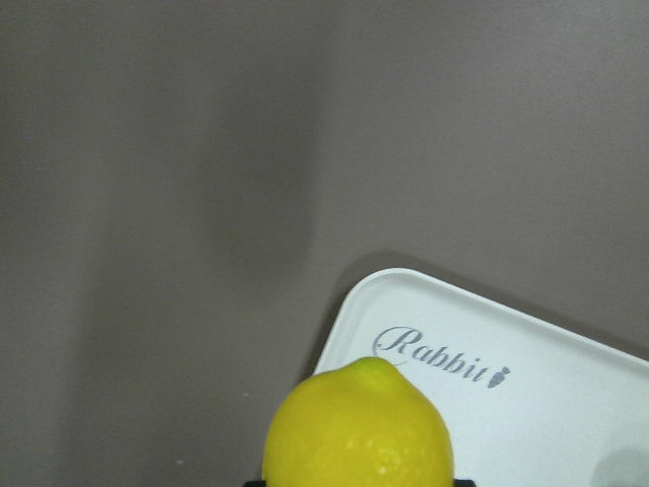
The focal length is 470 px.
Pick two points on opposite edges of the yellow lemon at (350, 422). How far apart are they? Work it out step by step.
True size ≈ 5.5 cm
Edges: (272, 422), (443, 422)
Apparent size = 443 - 272 = 171 px
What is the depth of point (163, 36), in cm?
28.4
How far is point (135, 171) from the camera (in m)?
0.292
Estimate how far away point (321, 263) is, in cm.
29.8
